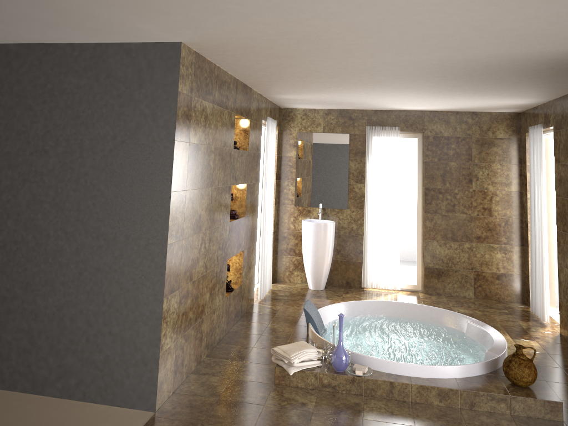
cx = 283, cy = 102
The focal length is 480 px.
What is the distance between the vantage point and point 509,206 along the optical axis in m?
6.43

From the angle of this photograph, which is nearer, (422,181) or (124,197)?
(124,197)

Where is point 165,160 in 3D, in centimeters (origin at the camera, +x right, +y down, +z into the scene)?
(-83, 40, 338)

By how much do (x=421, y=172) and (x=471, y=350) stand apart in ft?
9.25

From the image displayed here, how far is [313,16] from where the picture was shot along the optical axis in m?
2.76

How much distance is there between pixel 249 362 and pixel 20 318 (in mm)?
1808

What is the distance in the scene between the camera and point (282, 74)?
15.0ft

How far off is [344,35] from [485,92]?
2.64 metres

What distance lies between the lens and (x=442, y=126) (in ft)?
22.1

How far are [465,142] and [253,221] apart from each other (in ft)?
10.4

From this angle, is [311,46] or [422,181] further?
[422,181]

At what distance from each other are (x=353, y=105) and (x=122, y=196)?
3.82 meters

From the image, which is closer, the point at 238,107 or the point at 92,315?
the point at 92,315

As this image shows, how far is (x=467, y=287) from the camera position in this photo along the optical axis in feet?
21.0

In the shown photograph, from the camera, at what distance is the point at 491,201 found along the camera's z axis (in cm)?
648

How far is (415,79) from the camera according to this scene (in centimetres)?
451

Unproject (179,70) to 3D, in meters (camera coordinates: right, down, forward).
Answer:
(-0.75, -0.23, 3.45)

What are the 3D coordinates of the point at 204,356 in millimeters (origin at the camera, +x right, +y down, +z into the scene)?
(-672, 2142, 4048)

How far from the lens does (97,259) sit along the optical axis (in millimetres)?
3367

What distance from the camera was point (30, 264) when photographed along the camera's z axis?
3458 mm

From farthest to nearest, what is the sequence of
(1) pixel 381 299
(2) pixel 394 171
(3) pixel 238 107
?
(2) pixel 394 171, (1) pixel 381 299, (3) pixel 238 107

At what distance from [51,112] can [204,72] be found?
1190mm

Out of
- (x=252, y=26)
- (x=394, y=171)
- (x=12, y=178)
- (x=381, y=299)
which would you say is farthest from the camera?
(x=394, y=171)
